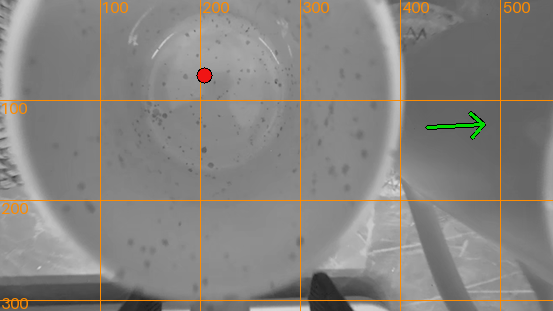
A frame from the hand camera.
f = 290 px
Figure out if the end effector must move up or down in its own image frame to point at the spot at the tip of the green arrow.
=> up
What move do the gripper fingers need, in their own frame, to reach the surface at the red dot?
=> left: 16 mm, up: 42 mm and forward: 79 mm
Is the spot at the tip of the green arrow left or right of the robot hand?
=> right
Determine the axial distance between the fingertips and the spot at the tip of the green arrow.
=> 6 mm
